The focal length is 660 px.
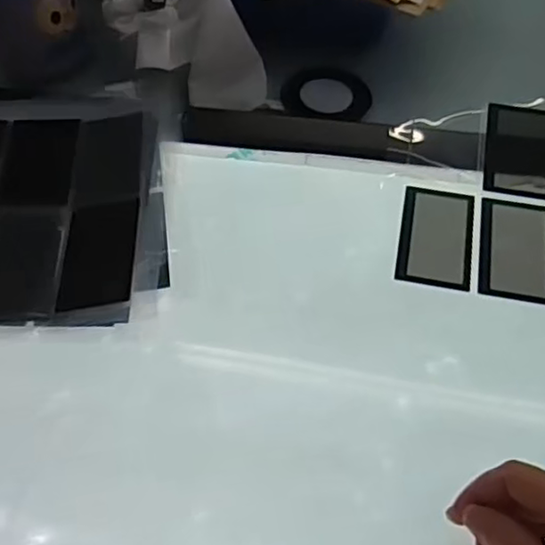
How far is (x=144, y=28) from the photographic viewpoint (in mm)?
526

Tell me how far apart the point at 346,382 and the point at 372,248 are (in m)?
0.104

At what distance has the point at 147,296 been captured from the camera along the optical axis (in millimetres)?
454

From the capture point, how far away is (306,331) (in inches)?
17.33

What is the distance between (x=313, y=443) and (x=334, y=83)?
0.331 meters

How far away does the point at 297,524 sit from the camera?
37.7cm

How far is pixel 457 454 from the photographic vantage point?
15.48 inches

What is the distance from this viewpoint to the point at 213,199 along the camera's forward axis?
19.65 inches

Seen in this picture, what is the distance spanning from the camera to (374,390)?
0.416m

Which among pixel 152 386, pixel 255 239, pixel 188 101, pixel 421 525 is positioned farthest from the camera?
pixel 188 101

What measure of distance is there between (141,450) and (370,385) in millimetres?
143

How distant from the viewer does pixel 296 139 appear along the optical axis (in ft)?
1.777

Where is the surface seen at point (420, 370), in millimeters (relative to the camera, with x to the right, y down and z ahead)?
(94, 61, 422)

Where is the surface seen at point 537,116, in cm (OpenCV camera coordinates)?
(21.4, -12.6, 52.0)

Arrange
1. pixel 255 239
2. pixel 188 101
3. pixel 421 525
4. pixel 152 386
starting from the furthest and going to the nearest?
pixel 188 101, pixel 255 239, pixel 152 386, pixel 421 525

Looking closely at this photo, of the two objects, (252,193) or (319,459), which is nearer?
(319,459)

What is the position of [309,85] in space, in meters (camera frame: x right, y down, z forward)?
(0.033, -0.169, 0.584)

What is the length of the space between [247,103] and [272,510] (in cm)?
34.2

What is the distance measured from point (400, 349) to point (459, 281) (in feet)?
0.226

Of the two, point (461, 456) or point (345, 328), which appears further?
point (345, 328)

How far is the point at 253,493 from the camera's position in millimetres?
386

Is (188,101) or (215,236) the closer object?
(215,236)

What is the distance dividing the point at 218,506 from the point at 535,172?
0.333 metres
